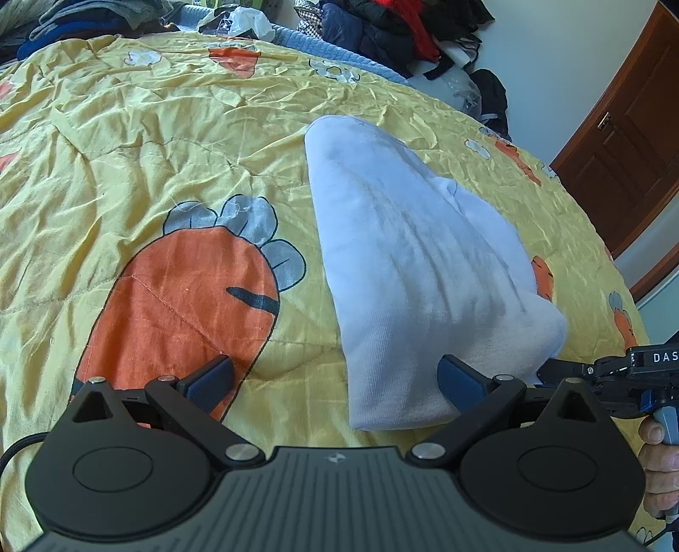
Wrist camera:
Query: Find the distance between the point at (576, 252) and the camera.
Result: Somewhere near 415 millimeters.
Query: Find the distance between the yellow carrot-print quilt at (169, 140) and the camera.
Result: Somewhere near 219 millimeters.
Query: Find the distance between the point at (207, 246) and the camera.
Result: Somewhere near 177 millimeters.
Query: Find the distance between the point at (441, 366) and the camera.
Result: Somewhere near 137 millimeters.
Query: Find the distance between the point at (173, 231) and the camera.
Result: Somewhere near 173 millimeters.
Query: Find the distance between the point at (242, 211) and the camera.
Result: Somewhere near 198 millimeters.
